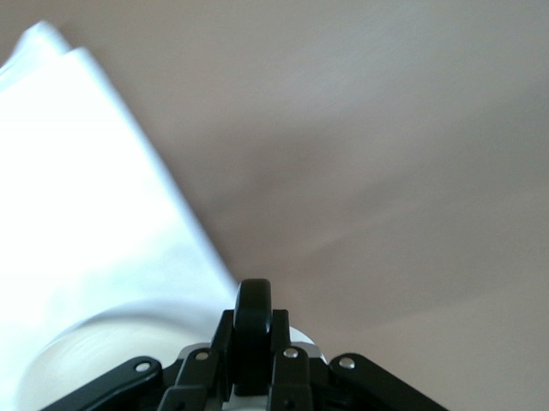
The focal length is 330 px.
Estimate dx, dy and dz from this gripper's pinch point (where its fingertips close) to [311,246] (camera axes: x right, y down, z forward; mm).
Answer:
(40, -27, 114)

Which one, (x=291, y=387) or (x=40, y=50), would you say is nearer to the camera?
(x=291, y=387)

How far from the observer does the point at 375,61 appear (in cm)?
23.9

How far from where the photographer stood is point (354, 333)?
0.974 feet

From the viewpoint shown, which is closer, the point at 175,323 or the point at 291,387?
the point at 291,387

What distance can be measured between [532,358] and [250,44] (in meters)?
0.358

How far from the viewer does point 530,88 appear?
9.37 inches

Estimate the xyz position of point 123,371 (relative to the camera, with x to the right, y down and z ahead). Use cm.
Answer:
(-5.0, 5.4, 10.7)

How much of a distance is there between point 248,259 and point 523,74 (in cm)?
25.0

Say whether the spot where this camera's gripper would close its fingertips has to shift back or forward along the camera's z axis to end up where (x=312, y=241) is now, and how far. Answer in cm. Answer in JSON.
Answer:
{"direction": "forward", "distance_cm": 11.3}

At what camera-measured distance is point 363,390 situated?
96mm

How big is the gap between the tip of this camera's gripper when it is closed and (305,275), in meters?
0.126

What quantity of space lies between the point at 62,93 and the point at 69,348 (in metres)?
0.226

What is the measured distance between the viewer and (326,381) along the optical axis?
4.28 inches

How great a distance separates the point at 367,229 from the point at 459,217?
2.89 inches

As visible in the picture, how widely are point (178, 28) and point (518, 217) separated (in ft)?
0.983

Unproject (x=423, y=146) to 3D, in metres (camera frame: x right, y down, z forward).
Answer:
(0.112, -0.046, 0.253)

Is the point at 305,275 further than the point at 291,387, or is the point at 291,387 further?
the point at 305,275

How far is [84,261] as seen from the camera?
288 millimetres

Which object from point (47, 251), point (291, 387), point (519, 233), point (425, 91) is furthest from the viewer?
point (47, 251)

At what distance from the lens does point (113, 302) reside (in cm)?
29.7

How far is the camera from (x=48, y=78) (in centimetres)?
25.2

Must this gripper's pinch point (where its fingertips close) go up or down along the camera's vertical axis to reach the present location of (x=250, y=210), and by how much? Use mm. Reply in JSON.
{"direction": "up", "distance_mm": 57}

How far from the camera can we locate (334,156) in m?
0.258

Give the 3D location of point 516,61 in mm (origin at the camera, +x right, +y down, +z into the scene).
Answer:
(171, -104, 234)

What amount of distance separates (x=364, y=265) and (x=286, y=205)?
84mm

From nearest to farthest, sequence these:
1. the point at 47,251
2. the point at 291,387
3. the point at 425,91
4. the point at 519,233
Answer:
the point at 291,387 → the point at 425,91 → the point at 519,233 → the point at 47,251
